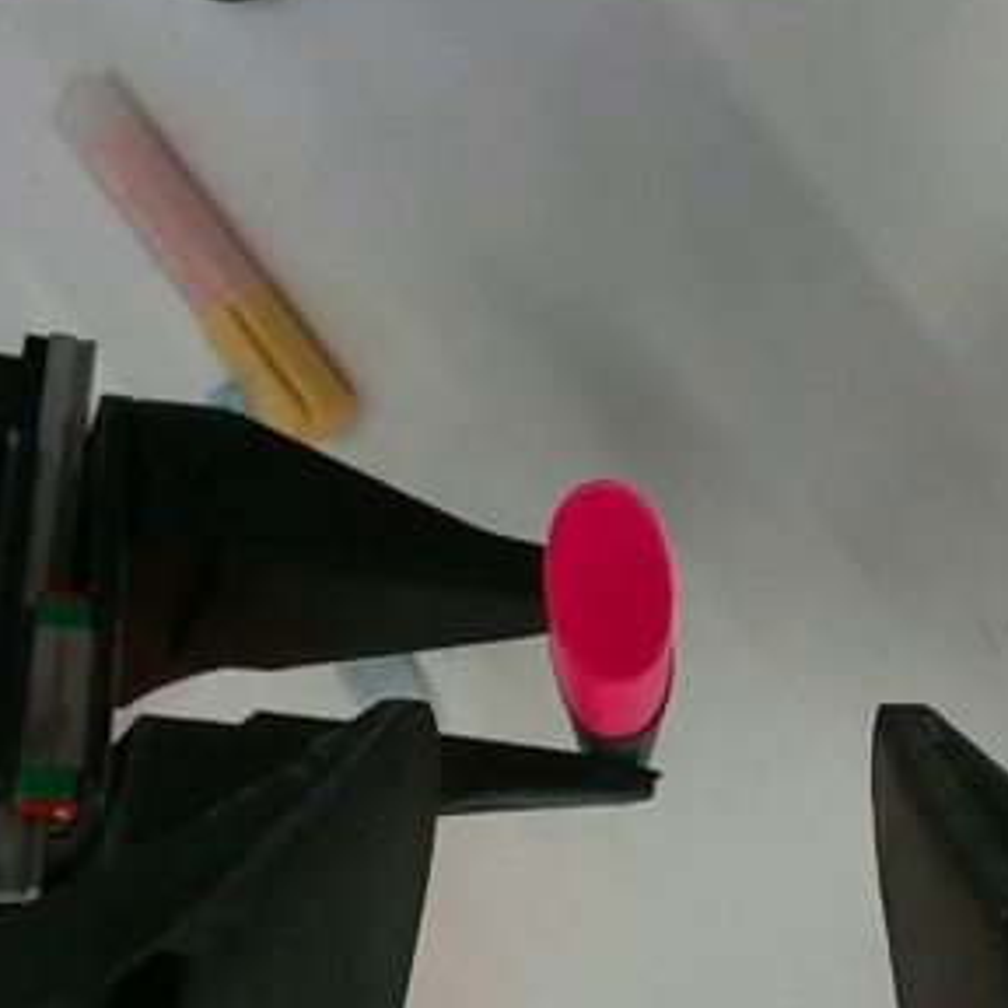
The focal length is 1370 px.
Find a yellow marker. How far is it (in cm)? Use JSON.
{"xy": [299, 390], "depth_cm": 36.9}
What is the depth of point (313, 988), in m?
0.104
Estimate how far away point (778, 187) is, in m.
0.286
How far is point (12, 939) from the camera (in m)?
0.083
